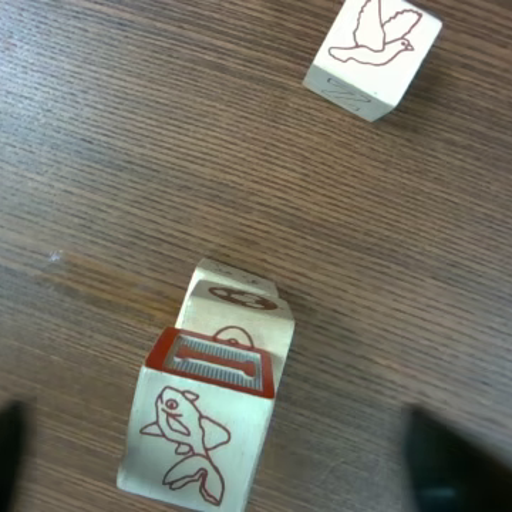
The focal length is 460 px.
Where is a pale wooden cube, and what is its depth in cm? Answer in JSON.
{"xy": [381, 36], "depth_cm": 14.5}
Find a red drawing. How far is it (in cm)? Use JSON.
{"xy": [182, 424], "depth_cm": 10.1}
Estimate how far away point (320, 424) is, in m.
0.192
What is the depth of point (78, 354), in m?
0.196
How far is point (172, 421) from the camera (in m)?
0.102
